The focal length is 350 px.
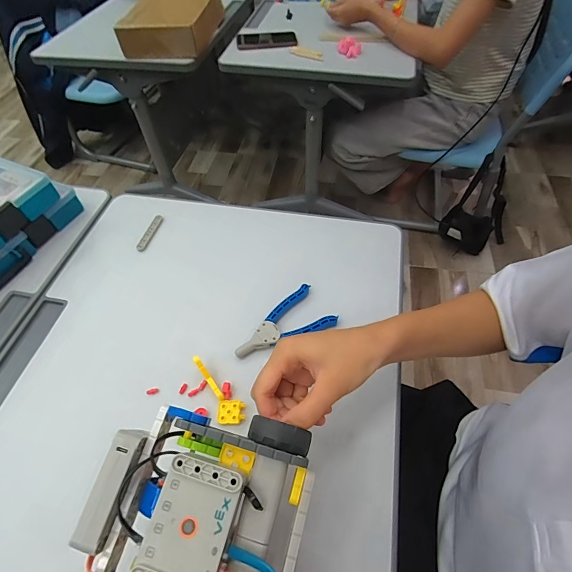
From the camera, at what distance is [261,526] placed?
0.24m

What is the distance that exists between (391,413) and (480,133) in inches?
41.66

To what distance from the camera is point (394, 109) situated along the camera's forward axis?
110.3 cm

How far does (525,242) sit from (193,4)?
4.550 ft

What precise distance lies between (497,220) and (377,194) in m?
0.45

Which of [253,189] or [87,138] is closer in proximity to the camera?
[253,189]

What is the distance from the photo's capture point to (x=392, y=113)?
43.23 inches

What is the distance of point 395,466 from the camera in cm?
39.2

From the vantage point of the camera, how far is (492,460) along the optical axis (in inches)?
13.93

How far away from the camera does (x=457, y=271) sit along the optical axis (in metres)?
1.29

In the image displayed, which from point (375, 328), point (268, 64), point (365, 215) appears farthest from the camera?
point (365, 215)

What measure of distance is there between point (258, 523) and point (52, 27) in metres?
1.87

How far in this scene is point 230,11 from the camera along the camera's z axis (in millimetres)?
1107

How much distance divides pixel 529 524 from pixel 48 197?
0.69m

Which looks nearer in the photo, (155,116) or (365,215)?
(365,215)

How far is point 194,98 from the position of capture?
4.842 ft

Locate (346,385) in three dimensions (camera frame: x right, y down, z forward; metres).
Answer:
(0.048, 0.079, 0.281)

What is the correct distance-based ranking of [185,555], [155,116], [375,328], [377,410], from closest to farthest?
1. [185,555]
2. [375,328]
3. [377,410]
4. [155,116]

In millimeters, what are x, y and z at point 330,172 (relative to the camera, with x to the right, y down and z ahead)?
(186, -482, 1493)

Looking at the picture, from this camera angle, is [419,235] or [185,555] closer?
[185,555]

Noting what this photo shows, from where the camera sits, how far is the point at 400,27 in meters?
0.89

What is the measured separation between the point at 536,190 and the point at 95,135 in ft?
6.90

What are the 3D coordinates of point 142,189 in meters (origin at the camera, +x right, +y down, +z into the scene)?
(-0.553, -0.369, 1.359)
